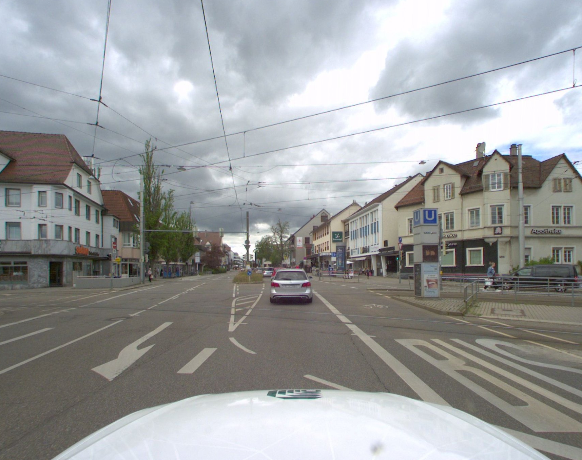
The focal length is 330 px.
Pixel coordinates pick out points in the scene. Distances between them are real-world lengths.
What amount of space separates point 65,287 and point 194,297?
20.8m

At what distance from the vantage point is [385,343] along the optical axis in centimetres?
663

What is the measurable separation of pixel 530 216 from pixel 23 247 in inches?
1836

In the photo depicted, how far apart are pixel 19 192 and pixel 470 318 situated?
120 feet

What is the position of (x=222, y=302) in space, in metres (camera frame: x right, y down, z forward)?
(-3.15, 3.31, 14.87)

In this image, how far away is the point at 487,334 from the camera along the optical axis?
7.26 m

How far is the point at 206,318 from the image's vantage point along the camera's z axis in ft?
33.7

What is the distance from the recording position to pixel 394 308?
11.9m

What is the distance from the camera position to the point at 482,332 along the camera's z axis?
7.63 meters

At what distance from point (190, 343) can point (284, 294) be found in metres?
6.42

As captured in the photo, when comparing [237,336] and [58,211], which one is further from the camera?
[58,211]

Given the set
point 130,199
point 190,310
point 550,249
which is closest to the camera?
point 190,310

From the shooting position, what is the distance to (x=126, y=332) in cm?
812

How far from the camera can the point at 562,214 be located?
1252 inches

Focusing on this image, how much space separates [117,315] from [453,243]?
106 ft

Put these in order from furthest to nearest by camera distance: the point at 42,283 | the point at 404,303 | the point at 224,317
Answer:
the point at 42,283
the point at 404,303
the point at 224,317

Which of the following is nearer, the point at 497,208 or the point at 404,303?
the point at 404,303

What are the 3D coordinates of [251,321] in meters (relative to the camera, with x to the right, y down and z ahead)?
(-1.18, 2.68, 9.51)

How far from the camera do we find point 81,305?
50.3ft

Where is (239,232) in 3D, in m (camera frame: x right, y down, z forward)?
(-5.97, 0.42, 37.93)

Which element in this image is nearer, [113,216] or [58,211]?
[58,211]

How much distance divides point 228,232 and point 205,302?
22914 mm

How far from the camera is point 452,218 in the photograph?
37.2 metres
